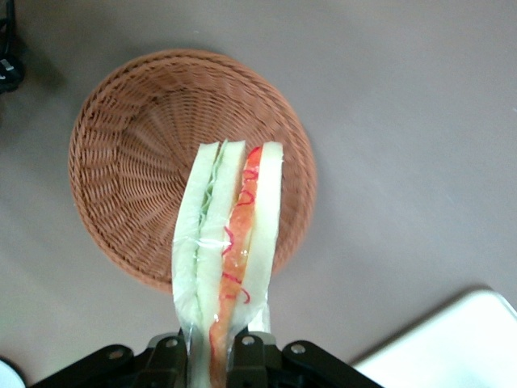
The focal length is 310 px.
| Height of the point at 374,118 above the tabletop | 0.0 centimetres |
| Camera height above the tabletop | 39.7 centimetres |
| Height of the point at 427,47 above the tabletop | 0.0 centimetres |
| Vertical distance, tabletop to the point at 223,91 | 1.6 centimetres |
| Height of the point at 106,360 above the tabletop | 32.1 centimetres |
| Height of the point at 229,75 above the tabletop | 5.3 centimetres |
